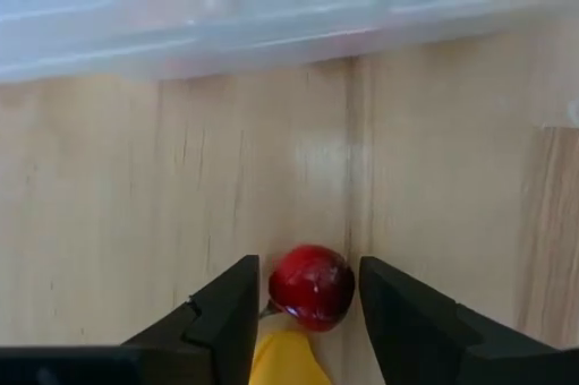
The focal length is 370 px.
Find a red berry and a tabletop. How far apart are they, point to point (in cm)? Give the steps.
Red berry: pixel (311, 287), depth ≈ 10.3 cm
Tabletop: pixel (82, 215), depth ≈ 11.1 cm
Difference in the image plane ≈ 7.1 cm
Depth difference = 11.1 - 10.3 = 0.8 cm
Straight-line distance = sqrt(difference in the image plane^2 + depth difference^2) = sqrt(7.1^2 + 0.8^2) = 7.1 cm
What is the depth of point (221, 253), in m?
0.112
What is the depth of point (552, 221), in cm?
11.7
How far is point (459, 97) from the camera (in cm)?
11.4
